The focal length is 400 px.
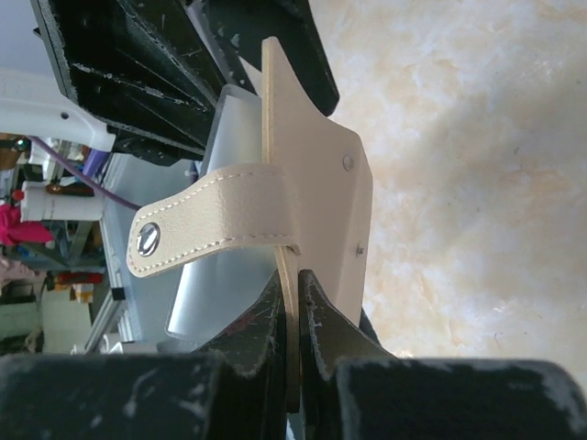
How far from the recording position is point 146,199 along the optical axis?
0.76m

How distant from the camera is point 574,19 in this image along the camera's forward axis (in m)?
0.23

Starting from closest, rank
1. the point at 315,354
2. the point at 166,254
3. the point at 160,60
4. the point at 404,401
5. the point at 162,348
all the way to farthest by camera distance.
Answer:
the point at 404,401 → the point at 315,354 → the point at 166,254 → the point at 160,60 → the point at 162,348

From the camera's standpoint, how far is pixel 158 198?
70.6 cm

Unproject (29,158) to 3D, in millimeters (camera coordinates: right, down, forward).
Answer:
(-860, -202, 1313)

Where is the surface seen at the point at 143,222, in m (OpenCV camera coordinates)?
(-0.042, 0.001, 0.114)

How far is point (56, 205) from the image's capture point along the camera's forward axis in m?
0.91

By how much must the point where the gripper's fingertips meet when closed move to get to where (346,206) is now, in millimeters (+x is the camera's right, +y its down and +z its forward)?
(22, -27, 24)

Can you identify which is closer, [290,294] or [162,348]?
[290,294]

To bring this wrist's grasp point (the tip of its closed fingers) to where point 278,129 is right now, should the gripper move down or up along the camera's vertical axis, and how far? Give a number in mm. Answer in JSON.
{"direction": "up", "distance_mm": 49}

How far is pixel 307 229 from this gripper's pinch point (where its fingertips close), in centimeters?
2.1

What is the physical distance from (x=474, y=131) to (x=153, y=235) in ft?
0.81

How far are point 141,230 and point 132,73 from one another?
0.233ft

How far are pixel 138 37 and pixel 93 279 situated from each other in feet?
13.03

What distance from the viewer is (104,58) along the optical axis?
0.14 m

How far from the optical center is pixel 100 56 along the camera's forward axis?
0.472 ft

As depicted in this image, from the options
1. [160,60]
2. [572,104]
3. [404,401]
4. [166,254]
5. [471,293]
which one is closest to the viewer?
[404,401]

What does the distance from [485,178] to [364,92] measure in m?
0.14

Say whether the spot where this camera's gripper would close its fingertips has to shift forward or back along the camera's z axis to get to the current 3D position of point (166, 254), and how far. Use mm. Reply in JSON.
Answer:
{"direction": "back", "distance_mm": 43}

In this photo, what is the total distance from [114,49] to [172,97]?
0.03 meters

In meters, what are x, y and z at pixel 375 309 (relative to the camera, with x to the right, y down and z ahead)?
(0.071, 0.078, 0.342)

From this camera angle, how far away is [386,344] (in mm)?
331

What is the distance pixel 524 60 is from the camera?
0.829 ft

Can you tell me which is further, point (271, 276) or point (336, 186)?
point (336, 186)

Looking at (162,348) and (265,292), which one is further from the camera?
(162,348)

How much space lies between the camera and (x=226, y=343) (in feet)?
0.27

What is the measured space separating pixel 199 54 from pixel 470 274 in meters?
0.23
